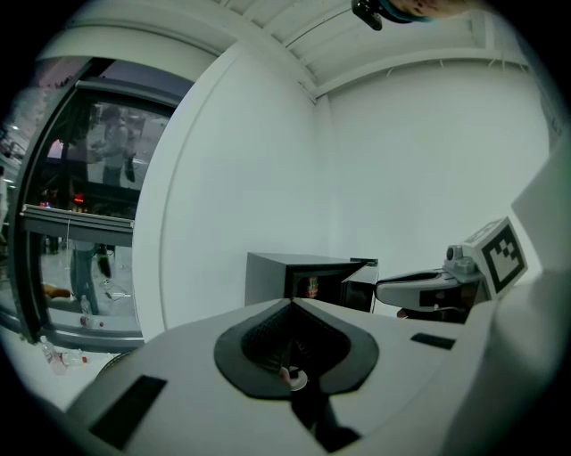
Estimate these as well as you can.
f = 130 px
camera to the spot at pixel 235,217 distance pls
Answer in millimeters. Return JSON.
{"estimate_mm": 581}
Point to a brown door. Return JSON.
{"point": null}
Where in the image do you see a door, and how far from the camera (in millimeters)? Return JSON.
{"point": [359, 284], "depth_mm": 172}
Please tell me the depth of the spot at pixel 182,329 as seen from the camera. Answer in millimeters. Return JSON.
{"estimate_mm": 52}
